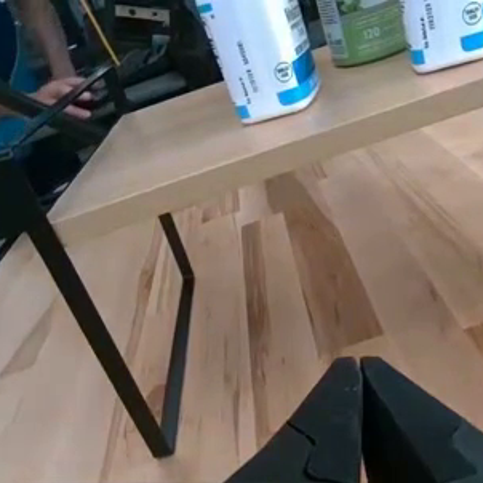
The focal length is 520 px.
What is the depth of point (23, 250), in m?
0.641
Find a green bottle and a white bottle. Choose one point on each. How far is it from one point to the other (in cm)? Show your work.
Green bottle: at (363, 29), depth ≈ 27.3 cm
White bottle: at (258, 32), depth ≈ 22.2 cm
Difference in the image plane ≈ 5.7 cm
Depth difference = 27.3 − 22.2 = 5.1 cm
Total distance = √(difference in the image plane² + depth difference²) = √(5.7² + 5.1²) = 7.6 cm
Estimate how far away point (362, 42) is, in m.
0.276
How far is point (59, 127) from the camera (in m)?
0.652
